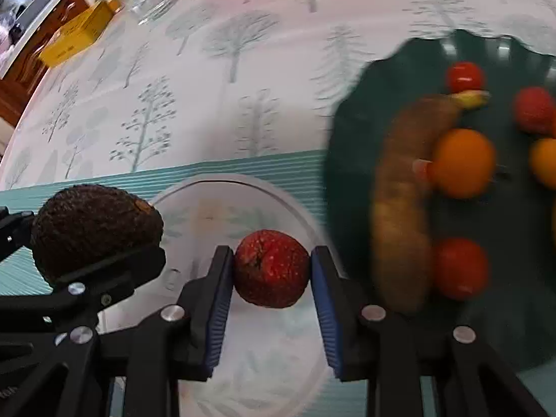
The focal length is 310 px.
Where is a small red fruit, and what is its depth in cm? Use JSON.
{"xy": [271, 267], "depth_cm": 10.7}
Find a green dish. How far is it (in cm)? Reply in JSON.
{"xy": [351, 140], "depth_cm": 19.5}
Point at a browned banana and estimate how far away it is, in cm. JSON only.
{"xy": [402, 211], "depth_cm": 14.5}
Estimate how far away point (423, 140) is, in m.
0.159
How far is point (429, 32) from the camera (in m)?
0.241
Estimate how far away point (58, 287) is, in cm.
9.4
